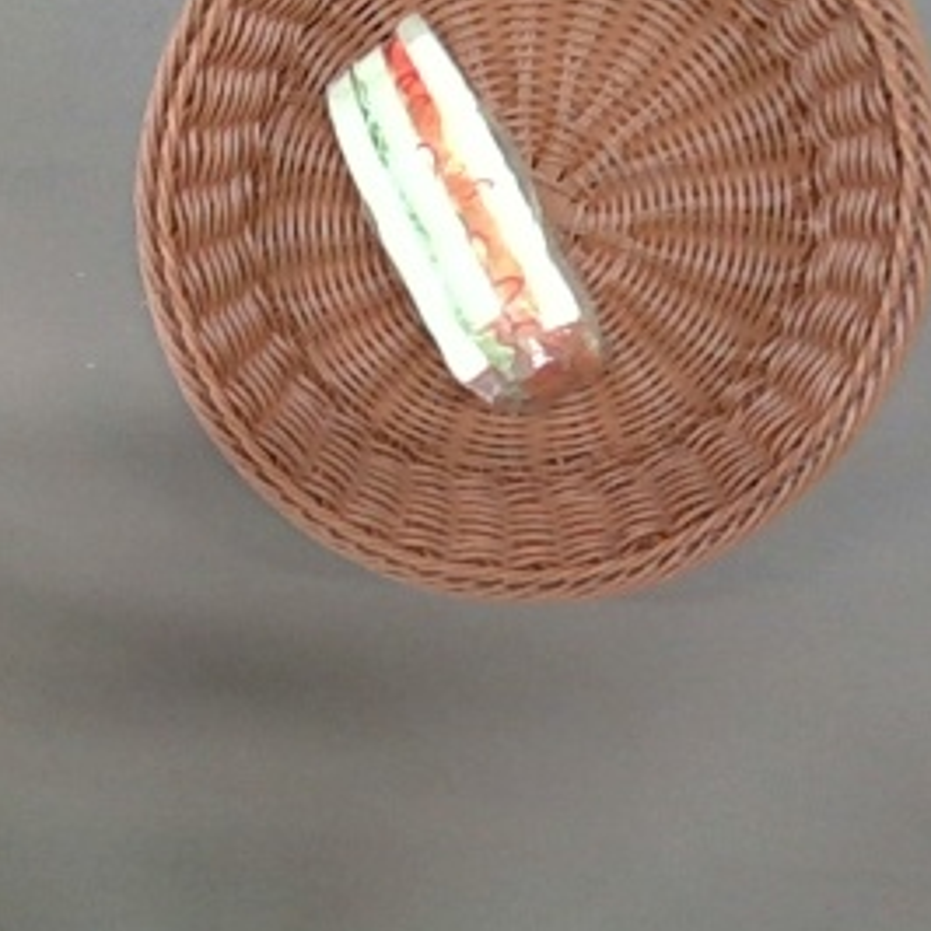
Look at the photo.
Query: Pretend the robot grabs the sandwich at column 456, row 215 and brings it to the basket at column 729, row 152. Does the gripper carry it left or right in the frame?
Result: right
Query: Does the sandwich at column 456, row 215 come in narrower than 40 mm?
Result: nope
